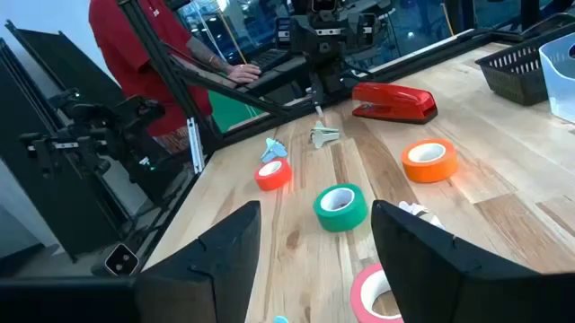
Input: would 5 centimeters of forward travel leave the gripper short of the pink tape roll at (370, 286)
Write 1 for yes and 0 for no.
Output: 1
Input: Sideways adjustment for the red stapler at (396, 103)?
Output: 16.7 centimeters right, roughly.
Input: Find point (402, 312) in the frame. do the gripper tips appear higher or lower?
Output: The gripper tips are higher in the frame.
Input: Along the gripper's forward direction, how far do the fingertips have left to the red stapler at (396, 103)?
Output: The red stapler at (396, 103) is 40.6 centimeters ahead.
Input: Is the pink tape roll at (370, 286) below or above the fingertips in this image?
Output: The pink tape roll at (370, 286) appears below the fingertips in the image.
